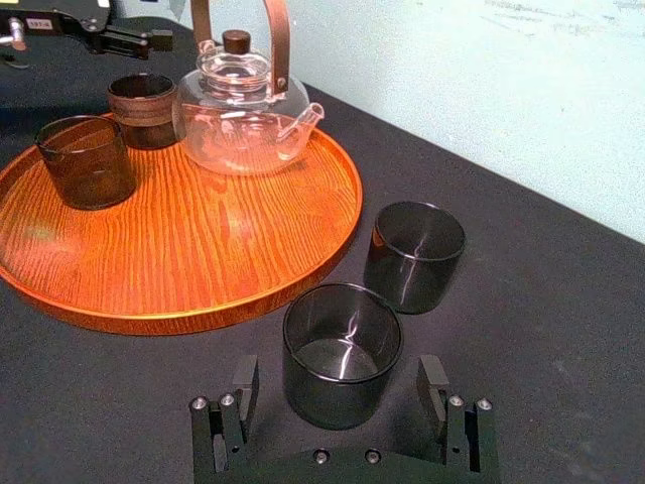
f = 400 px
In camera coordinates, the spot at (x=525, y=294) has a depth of 31.9 centimetres.
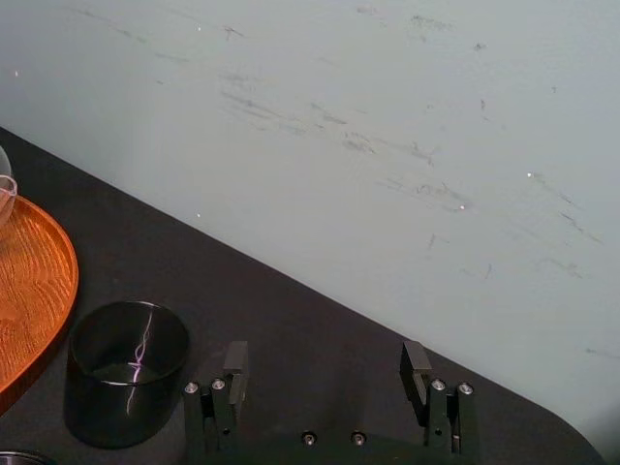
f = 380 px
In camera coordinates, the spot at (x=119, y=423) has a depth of 21.2 centimetres.
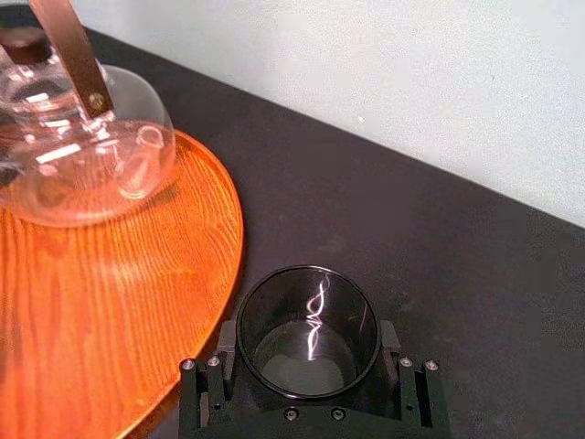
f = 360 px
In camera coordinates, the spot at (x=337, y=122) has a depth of 37.6 centimetres.
